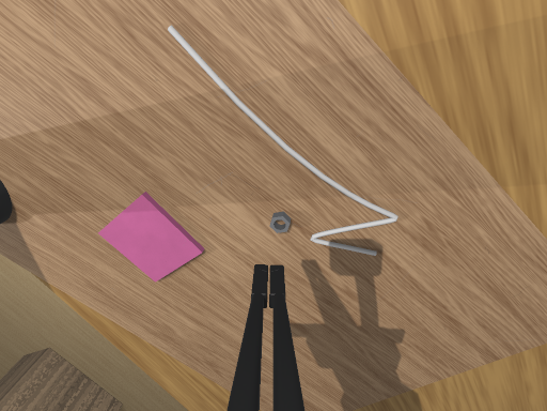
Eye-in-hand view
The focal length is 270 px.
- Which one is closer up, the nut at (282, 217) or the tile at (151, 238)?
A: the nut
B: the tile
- A
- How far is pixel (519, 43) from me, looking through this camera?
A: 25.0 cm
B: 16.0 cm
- B
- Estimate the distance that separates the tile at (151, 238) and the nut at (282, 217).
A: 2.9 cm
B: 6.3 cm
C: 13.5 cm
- C
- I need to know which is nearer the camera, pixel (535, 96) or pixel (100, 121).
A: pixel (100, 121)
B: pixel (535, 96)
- B
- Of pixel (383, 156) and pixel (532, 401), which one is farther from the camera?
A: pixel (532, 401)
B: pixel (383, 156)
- A
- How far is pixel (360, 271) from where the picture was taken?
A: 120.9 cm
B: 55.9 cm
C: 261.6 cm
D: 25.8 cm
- D
